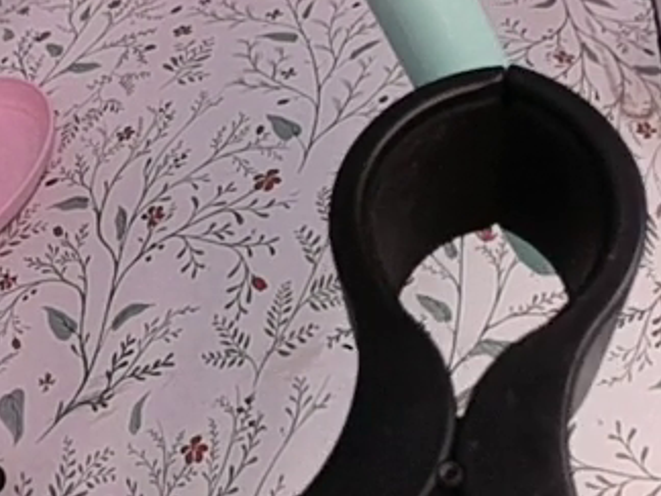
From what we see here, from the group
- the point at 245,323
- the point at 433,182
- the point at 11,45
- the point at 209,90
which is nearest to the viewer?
the point at 433,182

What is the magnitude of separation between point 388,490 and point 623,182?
2.07 inches

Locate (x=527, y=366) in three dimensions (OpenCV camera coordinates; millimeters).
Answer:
(24, 14, 80)

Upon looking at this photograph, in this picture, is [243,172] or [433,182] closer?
[433,182]

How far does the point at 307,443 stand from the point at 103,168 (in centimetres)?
25.4

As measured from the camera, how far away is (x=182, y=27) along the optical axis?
570mm

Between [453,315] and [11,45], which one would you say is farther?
[11,45]

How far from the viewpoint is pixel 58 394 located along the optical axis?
361 millimetres

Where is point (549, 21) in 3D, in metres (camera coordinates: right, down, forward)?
(0.171, -0.183, 0.516)

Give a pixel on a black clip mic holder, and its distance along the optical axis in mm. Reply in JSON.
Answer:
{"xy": [478, 313], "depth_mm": 358}

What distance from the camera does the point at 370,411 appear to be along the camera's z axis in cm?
8.1

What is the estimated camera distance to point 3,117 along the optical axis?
51.7 centimetres

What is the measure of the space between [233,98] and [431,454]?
44.8 centimetres

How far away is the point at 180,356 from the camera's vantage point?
36.7 centimetres

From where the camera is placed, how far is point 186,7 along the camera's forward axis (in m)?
0.591

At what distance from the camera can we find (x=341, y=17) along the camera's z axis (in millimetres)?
547

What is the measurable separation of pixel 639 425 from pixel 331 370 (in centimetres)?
15.7

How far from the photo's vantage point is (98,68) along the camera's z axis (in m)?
0.551
